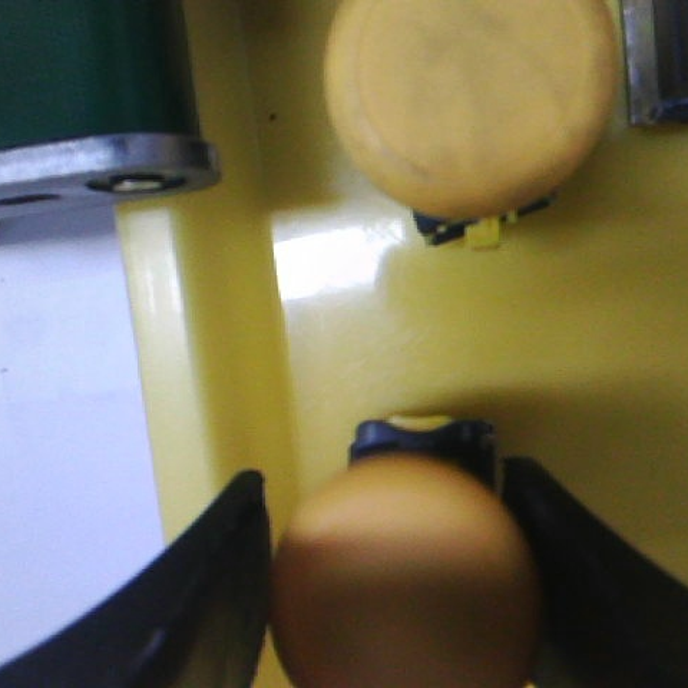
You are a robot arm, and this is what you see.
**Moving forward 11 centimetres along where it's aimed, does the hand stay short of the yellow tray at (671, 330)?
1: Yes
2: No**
2

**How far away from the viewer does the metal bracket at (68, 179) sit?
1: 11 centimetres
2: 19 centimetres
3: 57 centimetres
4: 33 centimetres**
1

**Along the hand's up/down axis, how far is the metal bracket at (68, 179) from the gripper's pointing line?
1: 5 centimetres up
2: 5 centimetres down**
1

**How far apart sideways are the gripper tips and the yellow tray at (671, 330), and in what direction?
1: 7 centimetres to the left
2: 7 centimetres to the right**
2

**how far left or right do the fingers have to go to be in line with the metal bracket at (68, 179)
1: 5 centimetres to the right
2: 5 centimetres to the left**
2

